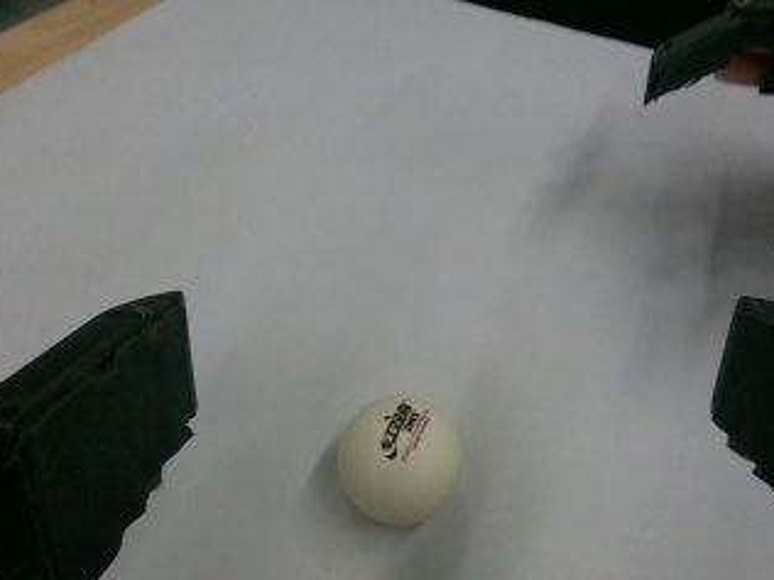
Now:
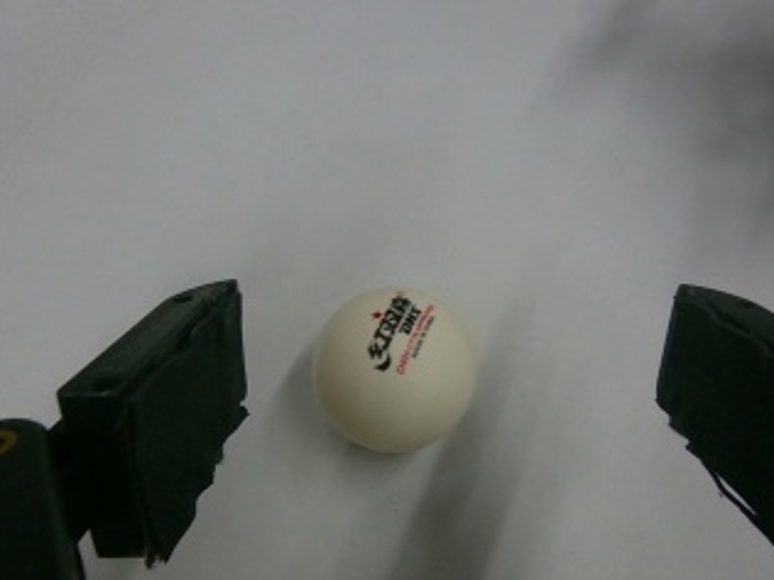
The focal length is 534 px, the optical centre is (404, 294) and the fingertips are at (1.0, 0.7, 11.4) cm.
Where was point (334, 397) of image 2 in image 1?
[353, 480]
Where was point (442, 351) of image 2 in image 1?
[436, 444]
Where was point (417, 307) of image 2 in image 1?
[416, 411]
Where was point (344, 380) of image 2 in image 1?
[361, 467]
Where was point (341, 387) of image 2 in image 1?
[359, 472]
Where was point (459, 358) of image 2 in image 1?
[450, 450]
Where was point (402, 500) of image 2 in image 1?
[407, 565]
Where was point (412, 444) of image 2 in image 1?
[414, 516]
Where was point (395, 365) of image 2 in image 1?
[400, 455]
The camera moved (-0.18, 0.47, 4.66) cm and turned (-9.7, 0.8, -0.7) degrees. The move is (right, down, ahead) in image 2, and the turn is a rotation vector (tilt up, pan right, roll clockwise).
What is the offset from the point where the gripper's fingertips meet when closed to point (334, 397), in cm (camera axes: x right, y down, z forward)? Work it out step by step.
In image 1: (353, 480)
Lens distortion: small
Corrected for the turn = (353, 480) rotated by (9.7, -0.8, 0.7) degrees = (346, 383)
Shift in y = 383 - 397 = -14 px
Pixels from centre = 383 - 294 = 89 px
Depth = (focal length * move down - pixels from centre * move ahead) / shift = (534 * 0.47 - 89 * 4.66) / (-14) = (250.98 - 414.74) / (-14) = -163.76 / (-14) = 11.7 cm
Right of the camera = (x - centre x) * depth / focal length = (334 - 404) * 11.7 / 534 = -1.5 cm
Down from the camera = (y - centre y) * depth / focal length = (397 - 294) * 11.7 / 534 = 2.3 cm
Offset = (right, down, depth) - fingertips = (-1.5, 2.3, 11.7) - (1.0, 0.7, 11.4) = (-2.5, 1.6, 0.3) cm
Would closing now pinch that exact spot? maybe
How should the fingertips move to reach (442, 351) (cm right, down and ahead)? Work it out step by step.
In image 1: (436, 444)
Lens distortion: small
Corrected for the turn = (436, 444) rotated by (9.7, -0.8, 0.7) degrees = (426, 350)
Shift in x = 426 - 442 = -16 px
Pixels from centre = 426 - 404 = 22 px
Depth = (focal length * move right - pixels from centre * move ahead) / shift = (534 * (-0.18) - 22 * 4.66) / (-16) = (-96.12 - 102.52) / (-16) = -198.64 / (-16) = 12.4 cm
Right of the camera = (x - centre x) * depth / focal length = (442 - 404) * 12.4 / 534 = 0.9 cm
Down from the camera = (y - centre y) * depth / focal length = (351 - 294) * 12.4 / 534 = 1.3 cm
Offset = (right, down, depth) - fingertips = (0.9, 1.3, 12.4) - (1.0, 0.7, 11.4) = (-0.1, 0.6, 1.0) cm
Would closing now pinch that exact spot? maybe
